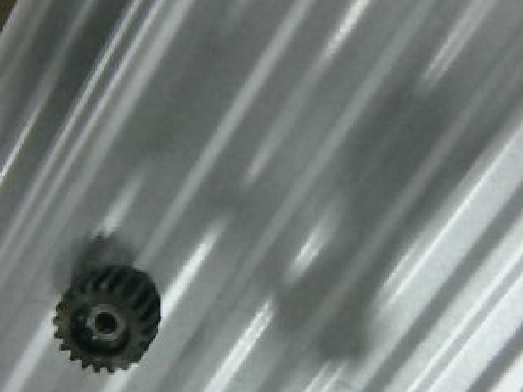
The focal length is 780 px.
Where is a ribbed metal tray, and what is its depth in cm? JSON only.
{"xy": [457, 109], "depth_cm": 16.0}
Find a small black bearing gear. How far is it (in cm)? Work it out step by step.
Location: (106, 319)
Endpoints: (55, 319), (158, 319)
Span in pixels = 158 − 55 = 103 px
Physical span ≈ 2.1 cm
Depth = focal length × physical span / span in pixels = 780 × 2.1 / 103 = 15.9 cm
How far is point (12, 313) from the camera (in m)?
0.18
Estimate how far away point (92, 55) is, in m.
0.16
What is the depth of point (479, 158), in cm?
16.3
